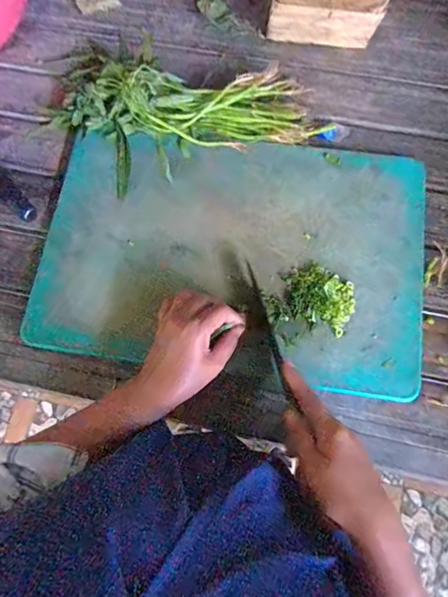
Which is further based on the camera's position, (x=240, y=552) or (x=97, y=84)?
(x=97, y=84)

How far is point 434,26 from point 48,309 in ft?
2.06

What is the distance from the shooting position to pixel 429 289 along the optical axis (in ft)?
1.52

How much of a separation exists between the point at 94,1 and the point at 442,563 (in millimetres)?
1611

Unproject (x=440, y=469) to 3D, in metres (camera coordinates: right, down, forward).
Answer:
(0.227, 0.179, 0.421)

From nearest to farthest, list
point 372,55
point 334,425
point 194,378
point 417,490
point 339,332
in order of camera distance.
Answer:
point 334,425, point 194,378, point 339,332, point 372,55, point 417,490

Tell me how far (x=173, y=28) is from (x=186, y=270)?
15.36 inches

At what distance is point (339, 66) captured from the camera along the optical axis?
0.56 meters

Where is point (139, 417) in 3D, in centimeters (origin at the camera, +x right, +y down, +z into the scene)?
(-8.1, 11.4, 38.4)

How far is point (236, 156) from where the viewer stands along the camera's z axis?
50.7 centimetres

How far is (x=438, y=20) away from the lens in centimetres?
55.0

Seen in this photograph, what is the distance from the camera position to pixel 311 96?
545mm

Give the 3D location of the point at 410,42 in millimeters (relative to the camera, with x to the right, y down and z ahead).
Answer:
(257, -352, 556)

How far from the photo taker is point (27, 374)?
1.476 feet

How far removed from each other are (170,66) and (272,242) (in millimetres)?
314

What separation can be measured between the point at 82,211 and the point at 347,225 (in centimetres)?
31.8

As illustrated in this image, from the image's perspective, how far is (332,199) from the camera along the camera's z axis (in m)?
0.49

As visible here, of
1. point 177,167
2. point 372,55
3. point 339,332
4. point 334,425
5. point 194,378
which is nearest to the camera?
point 334,425

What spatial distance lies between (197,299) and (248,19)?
1.446 feet

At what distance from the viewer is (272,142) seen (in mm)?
512

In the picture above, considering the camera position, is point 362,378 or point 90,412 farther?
point 362,378

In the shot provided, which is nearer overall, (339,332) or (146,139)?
(339,332)

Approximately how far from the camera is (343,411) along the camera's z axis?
43.7cm
